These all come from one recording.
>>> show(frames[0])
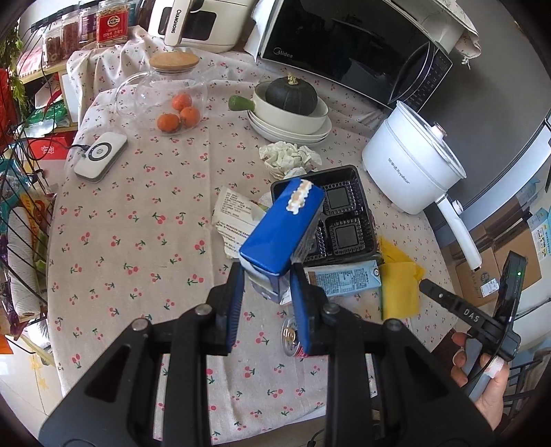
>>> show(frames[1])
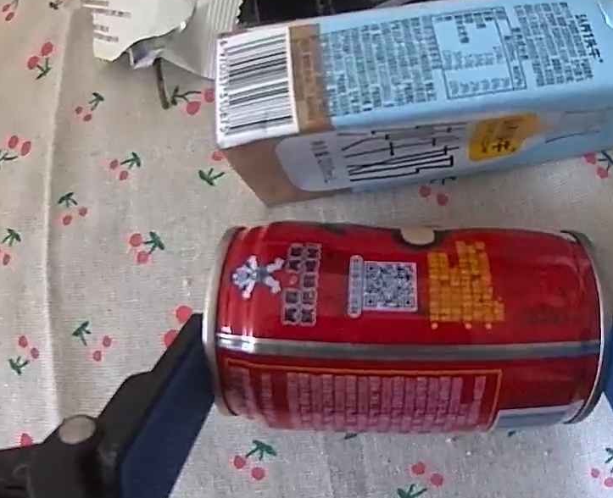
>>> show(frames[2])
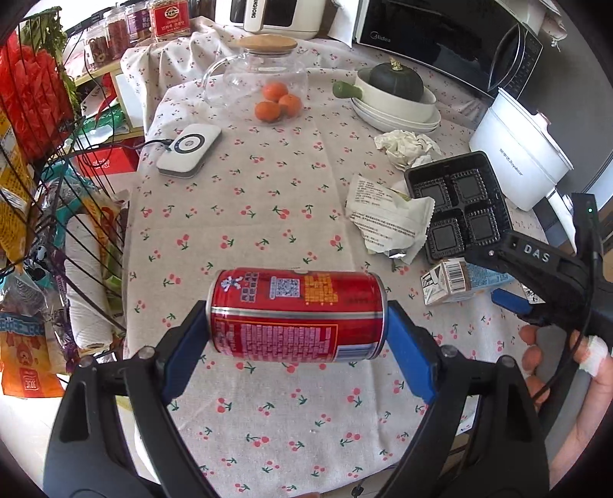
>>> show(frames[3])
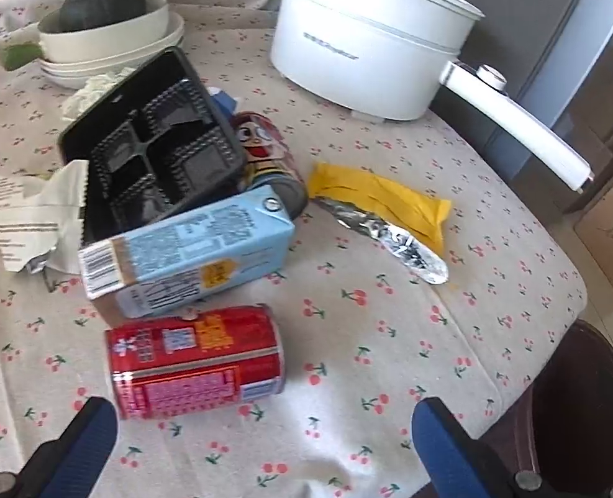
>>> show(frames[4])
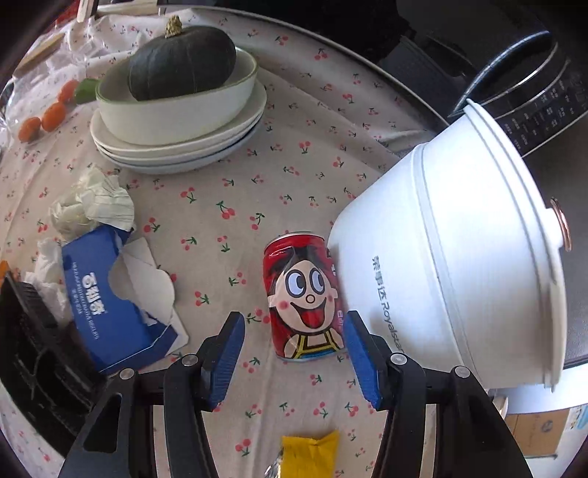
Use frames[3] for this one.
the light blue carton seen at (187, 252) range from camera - 0.190 m.
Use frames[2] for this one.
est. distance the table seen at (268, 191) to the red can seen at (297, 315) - 0.182 m.
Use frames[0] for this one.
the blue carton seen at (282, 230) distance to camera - 0.112 m.
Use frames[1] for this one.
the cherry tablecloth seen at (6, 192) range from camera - 0.171 m.
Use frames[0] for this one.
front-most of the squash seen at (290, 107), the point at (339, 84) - The squash seen at (290, 107).
